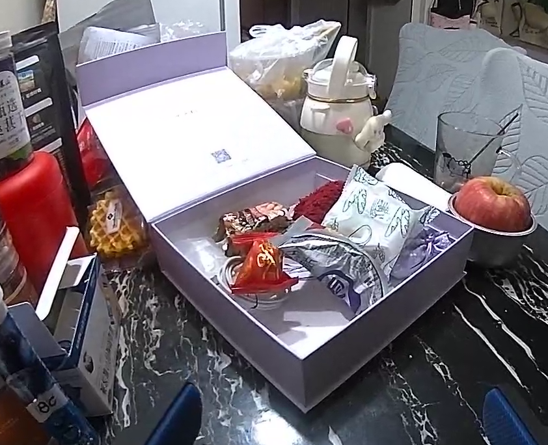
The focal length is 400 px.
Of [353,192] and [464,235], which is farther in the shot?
[353,192]

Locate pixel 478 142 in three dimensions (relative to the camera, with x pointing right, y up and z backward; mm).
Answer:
(232, 99, -415)

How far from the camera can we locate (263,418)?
0.255 m

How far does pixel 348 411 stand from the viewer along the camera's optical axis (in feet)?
0.832

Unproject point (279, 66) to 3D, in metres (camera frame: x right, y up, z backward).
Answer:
(0.002, 0.230, -0.557)

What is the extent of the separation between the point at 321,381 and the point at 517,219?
0.240 meters

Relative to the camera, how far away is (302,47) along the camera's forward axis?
568 millimetres

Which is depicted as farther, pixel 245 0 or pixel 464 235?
pixel 245 0

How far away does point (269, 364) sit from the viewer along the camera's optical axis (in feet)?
0.881

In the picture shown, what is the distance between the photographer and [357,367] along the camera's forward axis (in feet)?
0.926

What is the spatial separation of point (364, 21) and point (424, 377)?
3037mm

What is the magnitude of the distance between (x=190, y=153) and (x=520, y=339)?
0.388 metres

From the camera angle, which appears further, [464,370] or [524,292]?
[524,292]

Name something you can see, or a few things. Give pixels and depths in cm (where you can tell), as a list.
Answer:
- blue-white carton (87,336): 26.1 cm
- red container (32,213): 28.9 cm
- cream kettle (338,108): 48.1 cm
- glass (465,148)
- steel bowl (499,248): 34.0 cm
- white patterned sachet (383,219): 34.8 cm

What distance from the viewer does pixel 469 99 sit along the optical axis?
825 millimetres

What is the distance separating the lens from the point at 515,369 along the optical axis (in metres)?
0.262

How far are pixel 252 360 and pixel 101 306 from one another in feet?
0.435

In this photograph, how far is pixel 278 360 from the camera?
25.5cm
